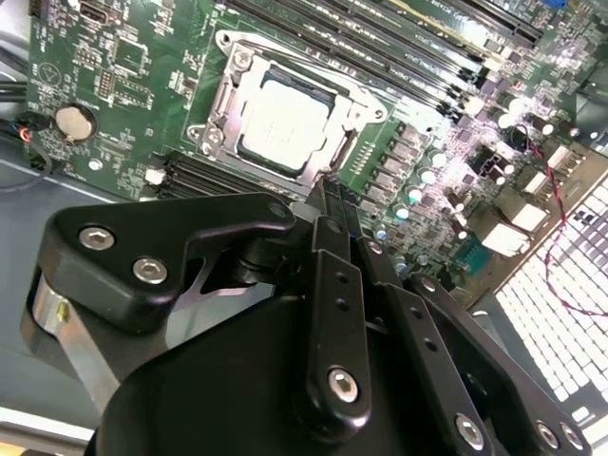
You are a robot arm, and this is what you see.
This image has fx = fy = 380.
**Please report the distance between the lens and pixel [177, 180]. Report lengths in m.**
0.238 meters.

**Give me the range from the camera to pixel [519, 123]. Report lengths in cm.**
21.8 centimeters.

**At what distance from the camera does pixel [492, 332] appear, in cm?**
22.6 centimeters.

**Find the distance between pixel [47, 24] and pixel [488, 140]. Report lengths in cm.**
25.4 centimeters.

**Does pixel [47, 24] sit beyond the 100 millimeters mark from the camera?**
Yep.

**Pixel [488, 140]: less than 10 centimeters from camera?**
Nope.

